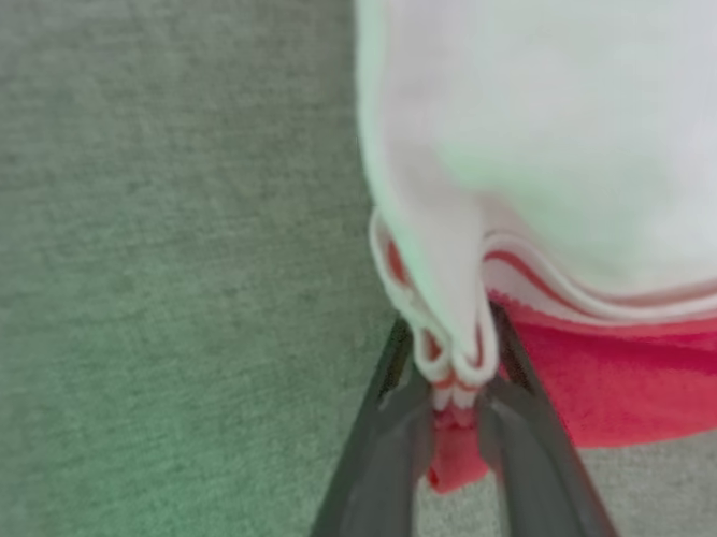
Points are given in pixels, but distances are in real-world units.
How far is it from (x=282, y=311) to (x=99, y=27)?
0.04m

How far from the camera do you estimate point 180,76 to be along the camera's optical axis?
6.7 centimetres

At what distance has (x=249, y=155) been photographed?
69mm

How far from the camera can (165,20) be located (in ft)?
0.21

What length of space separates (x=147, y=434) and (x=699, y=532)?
10.9 cm

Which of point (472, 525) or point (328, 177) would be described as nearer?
point (328, 177)

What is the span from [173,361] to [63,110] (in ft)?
0.12

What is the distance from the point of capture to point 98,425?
0.08 meters

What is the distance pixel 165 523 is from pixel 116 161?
0.06 m

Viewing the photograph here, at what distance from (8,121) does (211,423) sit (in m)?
0.05

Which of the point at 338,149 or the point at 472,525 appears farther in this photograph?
the point at 472,525

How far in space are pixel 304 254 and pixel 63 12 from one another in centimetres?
4.0

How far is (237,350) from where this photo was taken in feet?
0.26

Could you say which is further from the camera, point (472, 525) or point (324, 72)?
point (472, 525)

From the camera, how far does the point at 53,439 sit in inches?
3.35

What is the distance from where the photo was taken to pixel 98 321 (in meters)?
0.08

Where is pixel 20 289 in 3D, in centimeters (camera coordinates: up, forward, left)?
(-0.3, 7.7, 4.4)

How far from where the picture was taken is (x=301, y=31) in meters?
0.06

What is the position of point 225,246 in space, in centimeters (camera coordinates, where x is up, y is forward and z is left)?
(0.3, 7.4, 1.7)

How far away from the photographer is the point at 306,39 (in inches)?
2.53

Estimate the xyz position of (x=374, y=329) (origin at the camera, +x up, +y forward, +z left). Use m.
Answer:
(-0.009, 0.078, -0.003)
